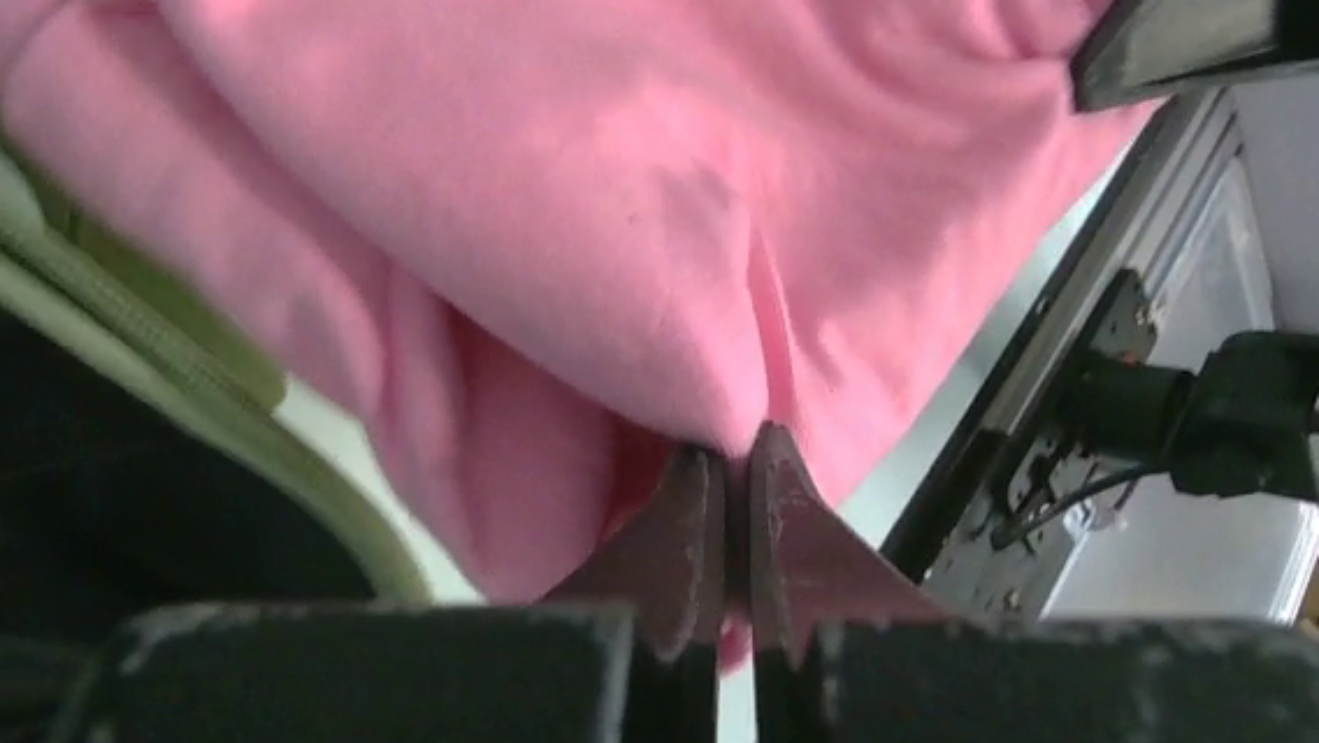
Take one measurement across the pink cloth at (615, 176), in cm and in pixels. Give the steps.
Real size: about 20.7 cm
Edges: (54, 176), (1099, 176)
Size in pixels = 1099 - 54 = 1045 px
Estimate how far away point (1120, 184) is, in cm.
63.2
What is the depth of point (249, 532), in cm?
19.1
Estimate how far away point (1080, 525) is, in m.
0.596
